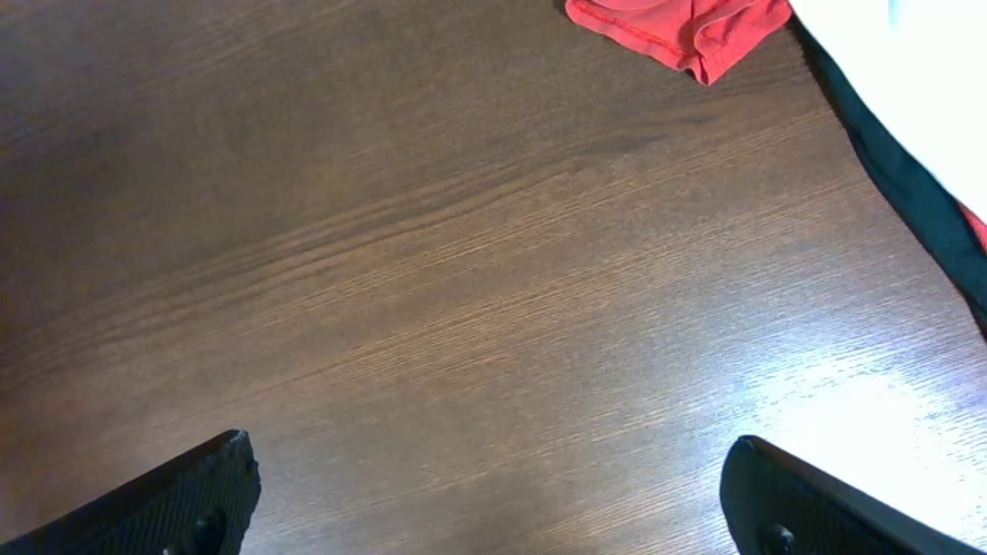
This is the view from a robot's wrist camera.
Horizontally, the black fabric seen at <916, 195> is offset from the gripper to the right.
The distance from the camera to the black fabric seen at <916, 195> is 33.4 centimetres.
